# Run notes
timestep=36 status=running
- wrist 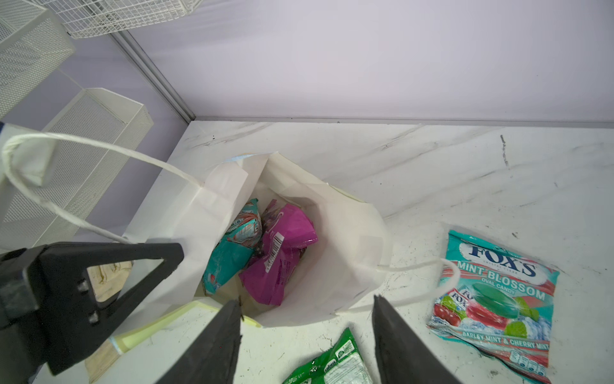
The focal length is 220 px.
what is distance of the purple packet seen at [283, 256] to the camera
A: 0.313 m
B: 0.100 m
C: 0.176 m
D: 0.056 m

A: 0.313 m

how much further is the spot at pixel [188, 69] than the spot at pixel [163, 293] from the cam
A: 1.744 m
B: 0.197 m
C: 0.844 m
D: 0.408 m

D: 0.408 m

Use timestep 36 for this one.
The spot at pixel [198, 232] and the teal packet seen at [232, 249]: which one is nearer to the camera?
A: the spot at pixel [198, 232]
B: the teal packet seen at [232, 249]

A: the spot at pixel [198, 232]

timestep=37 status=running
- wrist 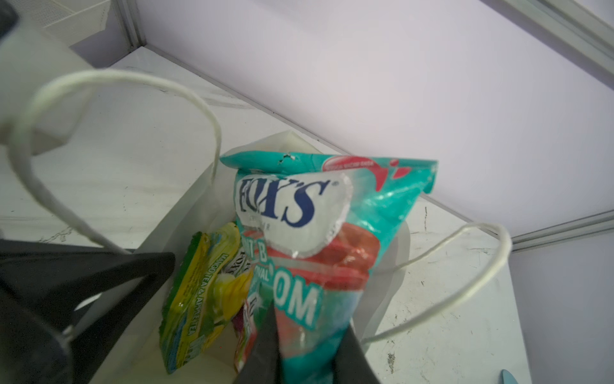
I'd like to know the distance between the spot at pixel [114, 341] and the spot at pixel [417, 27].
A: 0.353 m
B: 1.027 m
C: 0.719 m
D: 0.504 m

D: 0.504 m

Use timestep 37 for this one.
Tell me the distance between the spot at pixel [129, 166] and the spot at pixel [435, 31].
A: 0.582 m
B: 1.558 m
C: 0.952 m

A: 0.582 m

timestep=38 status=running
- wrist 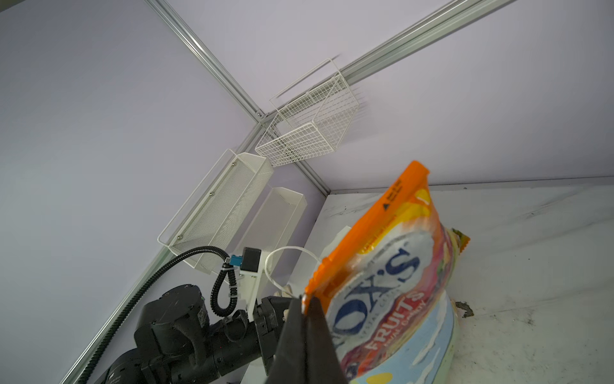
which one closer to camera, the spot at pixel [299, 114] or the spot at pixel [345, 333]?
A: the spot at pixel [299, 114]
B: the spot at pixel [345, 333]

B: the spot at pixel [345, 333]

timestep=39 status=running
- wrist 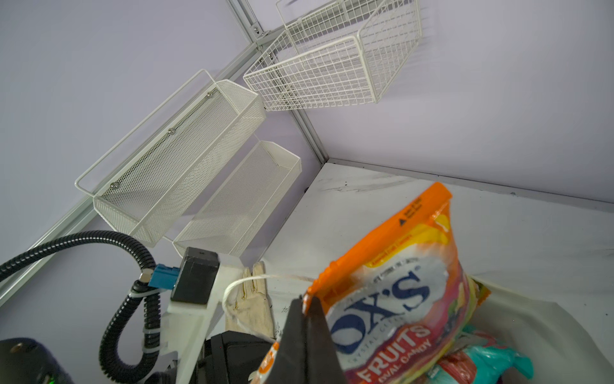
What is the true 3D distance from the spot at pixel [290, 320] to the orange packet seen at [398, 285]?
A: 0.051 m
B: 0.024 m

A: 0.051 m

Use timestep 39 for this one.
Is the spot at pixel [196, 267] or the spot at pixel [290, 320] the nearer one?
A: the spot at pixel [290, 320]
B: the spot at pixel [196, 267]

A: the spot at pixel [290, 320]

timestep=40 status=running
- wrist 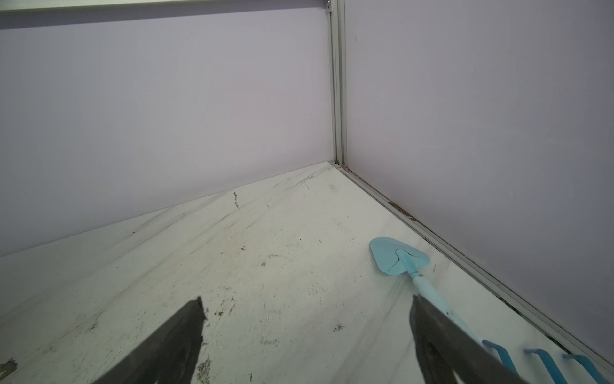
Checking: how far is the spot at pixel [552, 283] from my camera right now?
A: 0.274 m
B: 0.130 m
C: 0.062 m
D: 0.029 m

A: 0.274 m

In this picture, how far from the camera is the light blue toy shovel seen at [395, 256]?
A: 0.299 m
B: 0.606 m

A: 0.299 m

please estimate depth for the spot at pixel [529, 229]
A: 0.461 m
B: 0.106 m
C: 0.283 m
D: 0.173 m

C: 0.283 m

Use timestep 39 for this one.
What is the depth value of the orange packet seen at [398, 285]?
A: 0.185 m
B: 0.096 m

B: 0.096 m

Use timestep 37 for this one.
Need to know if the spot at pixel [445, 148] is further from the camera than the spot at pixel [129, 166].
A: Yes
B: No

A: Yes

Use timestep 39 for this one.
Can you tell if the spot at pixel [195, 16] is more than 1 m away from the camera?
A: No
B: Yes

A: No

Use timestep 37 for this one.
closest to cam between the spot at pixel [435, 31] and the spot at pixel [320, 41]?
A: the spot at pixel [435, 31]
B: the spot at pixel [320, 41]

A: the spot at pixel [435, 31]

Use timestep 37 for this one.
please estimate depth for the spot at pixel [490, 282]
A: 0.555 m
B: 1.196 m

A: 0.555 m

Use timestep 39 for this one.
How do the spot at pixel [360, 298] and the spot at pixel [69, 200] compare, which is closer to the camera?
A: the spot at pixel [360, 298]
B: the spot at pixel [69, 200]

A: the spot at pixel [360, 298]

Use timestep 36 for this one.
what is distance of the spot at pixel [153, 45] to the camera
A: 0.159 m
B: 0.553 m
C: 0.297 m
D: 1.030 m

B: 0.553 m

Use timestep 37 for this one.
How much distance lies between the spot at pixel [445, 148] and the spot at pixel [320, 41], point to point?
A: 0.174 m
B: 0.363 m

B: 0.363 m

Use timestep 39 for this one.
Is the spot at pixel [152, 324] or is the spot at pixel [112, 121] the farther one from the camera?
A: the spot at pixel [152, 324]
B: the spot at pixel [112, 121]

B: the spot at pixel [112, 121]

